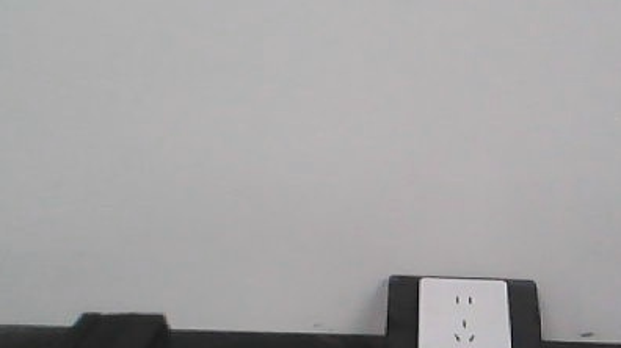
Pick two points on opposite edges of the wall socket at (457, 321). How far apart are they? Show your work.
Actual size ≈ 8.7 cm
Edges: (419, 321), (510, 321)
Size in the image = 510 - 419 = 91 px
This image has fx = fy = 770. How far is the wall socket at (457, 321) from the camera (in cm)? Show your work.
Distance = focal length * actual size / size in the image = 770 * 8.7 / 91 = 73.6 cm
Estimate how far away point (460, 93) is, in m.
0.73
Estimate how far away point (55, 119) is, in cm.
73.4
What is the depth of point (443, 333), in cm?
73.2
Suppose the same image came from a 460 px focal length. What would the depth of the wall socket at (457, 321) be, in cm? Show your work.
Distance = focal length * actual size / size in the image = 460 * 8.7 / 91 = 44.0 cm
